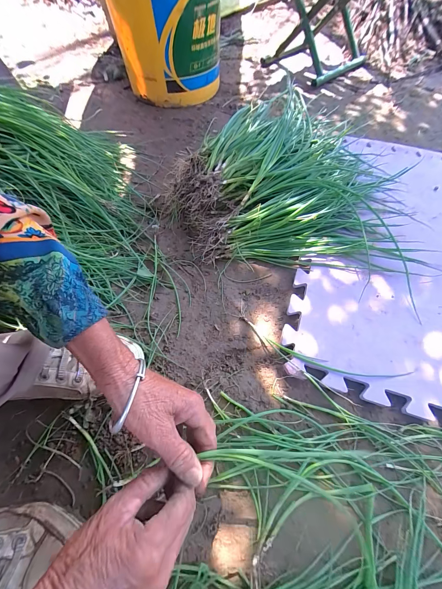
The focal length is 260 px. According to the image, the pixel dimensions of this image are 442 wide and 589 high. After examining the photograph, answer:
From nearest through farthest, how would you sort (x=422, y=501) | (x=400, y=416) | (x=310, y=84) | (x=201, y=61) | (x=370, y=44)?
(x=422, y=501) < (x=400, y=416) < (x=201, y=61) < (x=310, y=84) < (x=370, y=44)

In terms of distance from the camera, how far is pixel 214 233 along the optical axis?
44.4cm

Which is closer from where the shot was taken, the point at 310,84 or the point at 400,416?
the point at 400,416

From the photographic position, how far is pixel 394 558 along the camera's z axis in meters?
0.285

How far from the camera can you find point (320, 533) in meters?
0.301

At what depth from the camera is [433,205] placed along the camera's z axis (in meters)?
0.493

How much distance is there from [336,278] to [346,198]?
13.9 centimetres

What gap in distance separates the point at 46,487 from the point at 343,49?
1.335 meters

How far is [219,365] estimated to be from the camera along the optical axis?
1.297 ft

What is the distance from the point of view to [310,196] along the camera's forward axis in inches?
17.28

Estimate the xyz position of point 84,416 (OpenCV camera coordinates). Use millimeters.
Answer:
(-183, 164, 351)

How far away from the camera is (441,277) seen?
16.61 inches

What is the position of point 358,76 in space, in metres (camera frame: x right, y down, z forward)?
(0.412, -0.653, 0.744)

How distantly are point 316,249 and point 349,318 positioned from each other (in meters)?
0.136

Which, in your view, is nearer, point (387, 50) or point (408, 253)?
point (408, 253)

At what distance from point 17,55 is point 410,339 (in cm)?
142.9

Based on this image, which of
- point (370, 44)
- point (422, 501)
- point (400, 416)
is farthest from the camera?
point (370, 44)

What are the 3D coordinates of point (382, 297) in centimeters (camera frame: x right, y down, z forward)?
(26.6, 0.4, 41.7)

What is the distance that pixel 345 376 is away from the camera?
0.360 meters

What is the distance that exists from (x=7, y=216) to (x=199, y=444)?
26.5cm

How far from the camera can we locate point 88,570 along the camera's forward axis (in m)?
0.185

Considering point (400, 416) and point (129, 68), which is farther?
point (129, 68)

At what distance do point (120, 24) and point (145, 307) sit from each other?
673 mm
